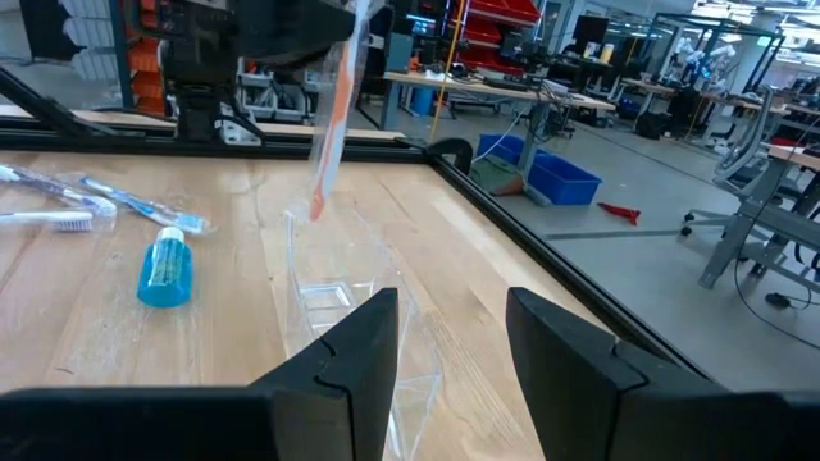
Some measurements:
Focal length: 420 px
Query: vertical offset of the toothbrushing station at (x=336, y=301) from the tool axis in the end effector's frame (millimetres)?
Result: Down: 129 mm.
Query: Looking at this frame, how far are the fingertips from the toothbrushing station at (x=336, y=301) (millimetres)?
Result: About 270 mm.
